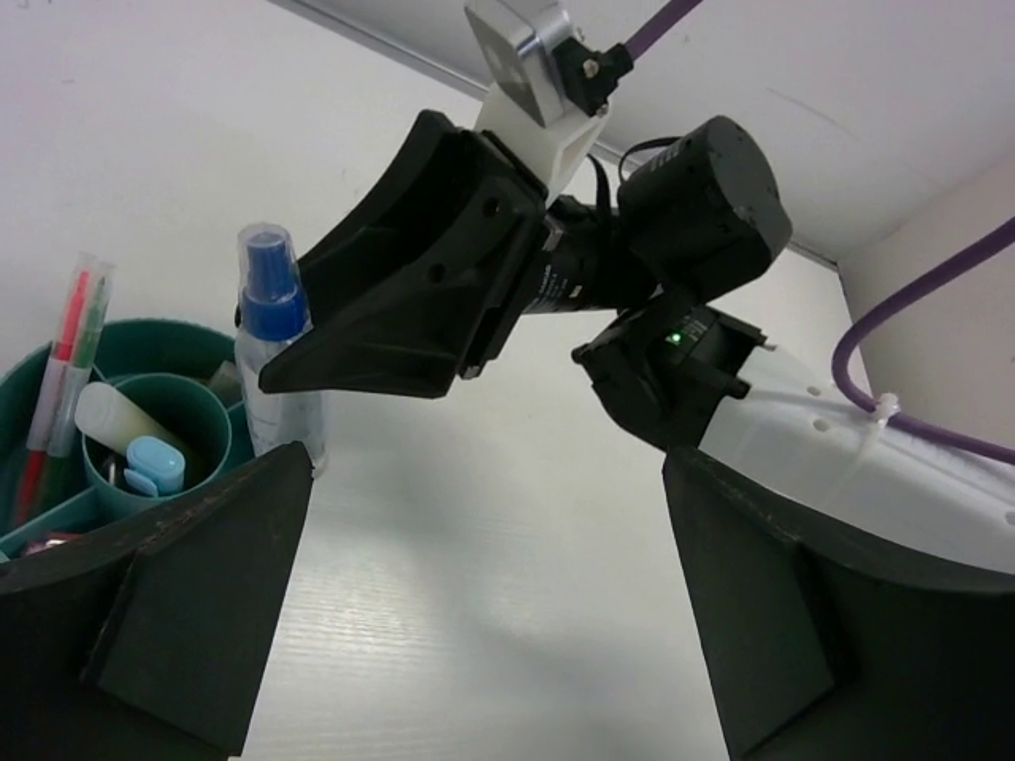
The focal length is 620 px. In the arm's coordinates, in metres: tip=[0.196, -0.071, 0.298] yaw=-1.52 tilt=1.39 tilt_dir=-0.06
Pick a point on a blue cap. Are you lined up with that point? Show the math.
Blue cap: pixel (273, 302)
Spot straight below the gripper: (254, 613)
Offset right in the picture ~ -0.046 m, after correcting for the viewing angle (in raw pixels, the point is right of the landing spot)
Offset up in the picture ~ 0.081 m
Picture right, in the arm's axes = (cos(yaw), sin(yaw)) = (cos(-1.52), sin(-1.52)) = (0.051, -0.999)
Picture up, in the arm's axes = (-sin(yaw), cos(yaw)) = (0.999, 0.051)
Move = offset right * picture right + offset up * picture up = -0.046 * (0.051, -0.999) + 0.081 * (0.999, 0.051) = (0.079, 0.050) m
New position = tip + move = (0.196, -0.071) + (0.079, 0.050) = (0.275, -0.021) m
Length of the move = sqrt(0.079**2 + 0.050**2) = 0.093 m
Lined up (within 0.02 m)? 0.093 >= 0.02, so no
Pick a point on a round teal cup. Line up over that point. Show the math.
Round teal cup: pixel (187, 411)
Spot straight below the gripper: (254, 613)
Offset right in the picture ~ -0.064 m
Offset up in the picture ~ 0.082 m
Picture right, in the arm's axes = (cos(yaw), sin(yaw)) = (cos(-1.52), sin(-1.52)) = (0.051, -0.999)
Picture up, in the arm's axes = (-sin(yaw), cos(yaw)) = (0.999, 0.051)
Move = offset right * picture right + offset up * picture up = -0.064 * (0.051, -0.999) + 0.082 * (0.999, 0.051) = (0.079, 0.068) m
New position = tip + move = (0.196, -0.071) + (0.079, 0.068) = (0.275, -0.003) m
Length of the move = sqrt(0.079**2 + 0.068**2) = 0.104 m
Lined up to begin with (within 0.02 m)? 0.104 >= 0.02, so no
